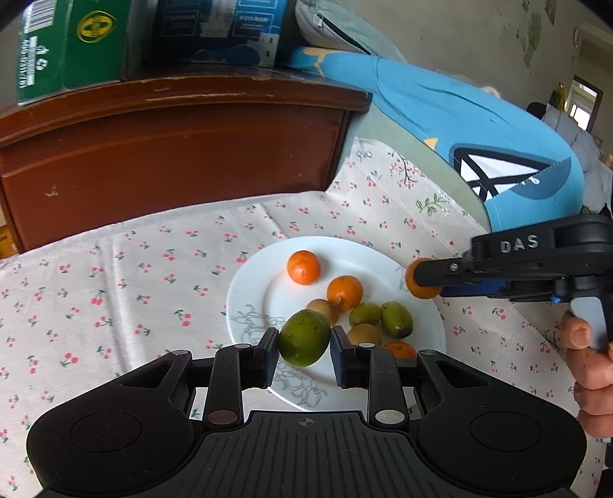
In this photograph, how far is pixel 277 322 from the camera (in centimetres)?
23.8

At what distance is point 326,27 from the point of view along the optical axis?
0.331 metres

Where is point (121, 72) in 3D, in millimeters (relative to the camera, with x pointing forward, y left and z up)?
(165, 161, 166)

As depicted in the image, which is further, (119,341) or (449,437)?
(119,341)

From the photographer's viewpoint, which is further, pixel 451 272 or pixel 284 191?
pixel 284 191

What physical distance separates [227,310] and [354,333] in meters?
0.103

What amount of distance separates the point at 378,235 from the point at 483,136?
0.618ft

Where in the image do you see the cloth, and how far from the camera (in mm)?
(115,291), 219 mm

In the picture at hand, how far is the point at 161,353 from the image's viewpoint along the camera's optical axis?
7.60 inches

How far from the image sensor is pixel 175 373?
3.07 inches

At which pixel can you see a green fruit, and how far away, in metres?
[305, 337], 0.136 metres

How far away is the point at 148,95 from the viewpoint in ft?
0.635

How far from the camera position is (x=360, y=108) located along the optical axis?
34.5cm

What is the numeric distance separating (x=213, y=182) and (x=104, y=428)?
0.312 meters

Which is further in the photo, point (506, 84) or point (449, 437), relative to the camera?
point (506, 84)

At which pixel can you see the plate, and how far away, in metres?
[245, 291], 0.245 metres

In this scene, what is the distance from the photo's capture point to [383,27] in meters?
0.643

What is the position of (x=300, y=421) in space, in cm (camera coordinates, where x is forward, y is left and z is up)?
(5.8, 0.2, -3.6)

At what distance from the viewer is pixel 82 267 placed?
226mm

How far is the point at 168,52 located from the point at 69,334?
1.540 ft
